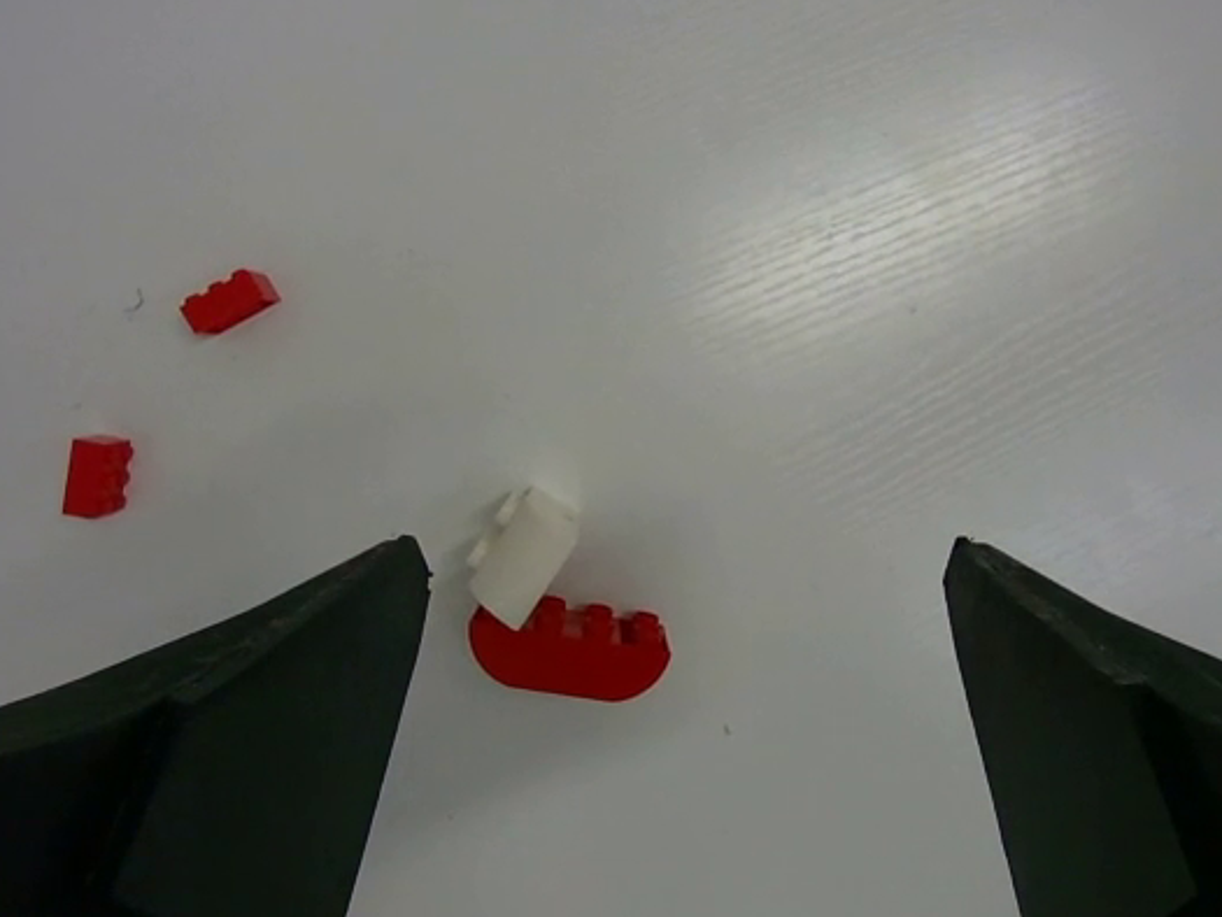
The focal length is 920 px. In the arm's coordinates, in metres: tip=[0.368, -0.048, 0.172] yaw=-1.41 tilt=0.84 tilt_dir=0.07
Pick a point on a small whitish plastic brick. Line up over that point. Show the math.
Small whitish plastic brick: pixel (515, 562)
Spot straight below the gripper: (654, 485)
Error right in the picture: about -0.042 m
Error up in the picture: about -0.019 m
Picture right, in the arm's axes = (cos(yaw), sin(yaw)) = (cos(-1.41), sin(-1.41)) = (0.160, -0.987)
Picture up, in the arm's axes = (-sin(yaw), cos(yaw)) = (0.987, 0.160)
Move = error right * picture right + error up * picture up = -0.042 * (0.160, -0.987) + (-0.019) * (0.987, 0.160) = (-0.025, 0.038) m
Goal = tip + move = (0.368, -0.048) + (-0.025, 0.038) = (0.343, -0.010) m
Distance to move = sqrt((-0.025)^2 + 0.038^2) = 0.045 m
Lined up already (within 0.02 m)? 0.045 >= 0.02, so no
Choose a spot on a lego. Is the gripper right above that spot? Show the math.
Lego: pixel (96, 457)
Spot straight below the gripper: (654, 485)
Error right in the picture: about -0.169 m
Error up in the picture: about 0.012 m
Picture right, in the arm's axes = (cos(yaw), sin(yaw)) = (cos(-1.41), sin(-1.41)) = (0.160, -0.987)
Picture up, in the arm's axes = (-sin(yaw), cos(yaw)) = (0.987, 0.160)
Move = error right * picture right + error up * picture up = -0.169 * (0.160, -0.987) + 0.012 * (0.987, 0.160) = (-0.015, 0.169) m
Goal = tip + move = (0.368, -0.048) + (-0.015, 0.169) = (0.353, 0.121) m
Distance to move = sqrt((-0.015)^2 + 0.169^2) = 0.170 m
Lined up (within 0.02 m)? 0.170 >= 0.02, so no
